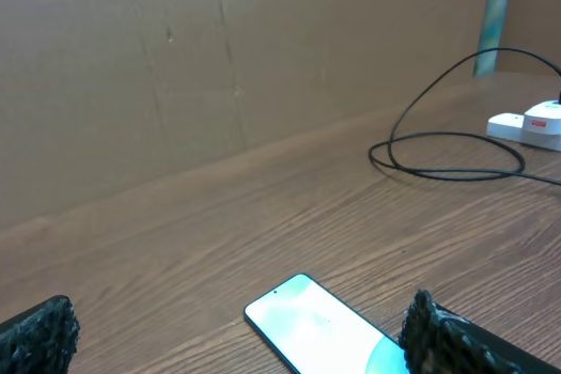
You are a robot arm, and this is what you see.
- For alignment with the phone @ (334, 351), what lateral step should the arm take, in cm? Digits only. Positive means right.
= +6.9
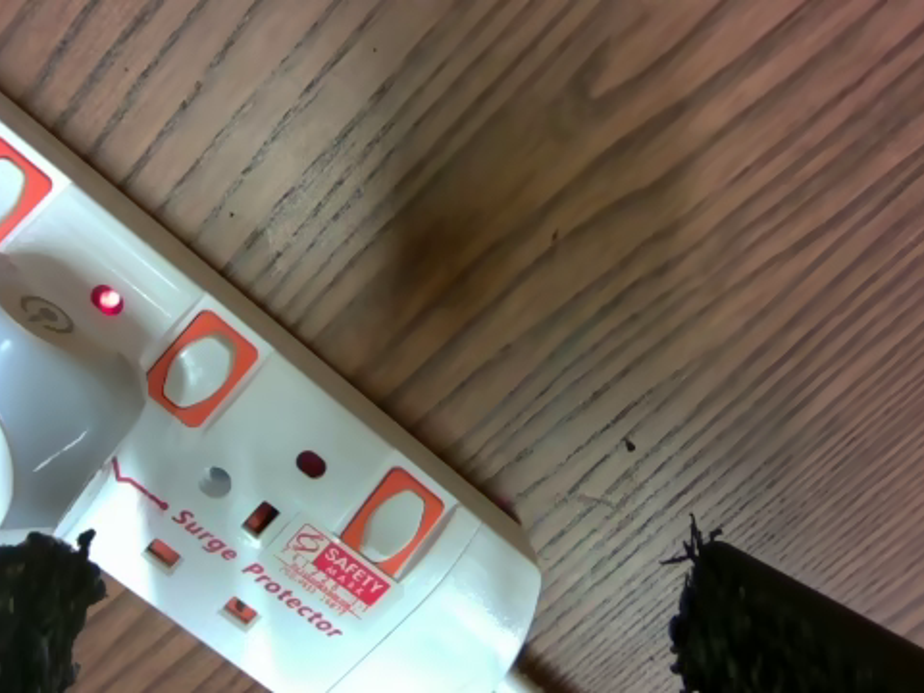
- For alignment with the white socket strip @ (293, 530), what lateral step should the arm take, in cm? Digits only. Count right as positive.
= -2.1
